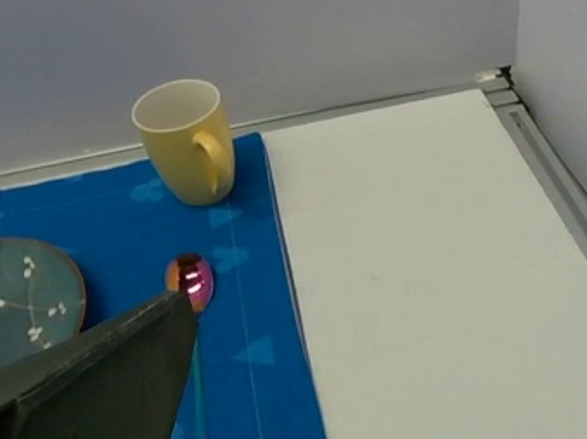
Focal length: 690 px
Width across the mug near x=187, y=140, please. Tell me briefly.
Around 7.7 cm, I'd say.
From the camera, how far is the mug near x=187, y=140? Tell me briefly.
The mug near x=187, y=140 sits about 59.1 cm away.
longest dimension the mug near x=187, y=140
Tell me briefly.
I make the mug near x=187, y=140 about 12.1 cm.
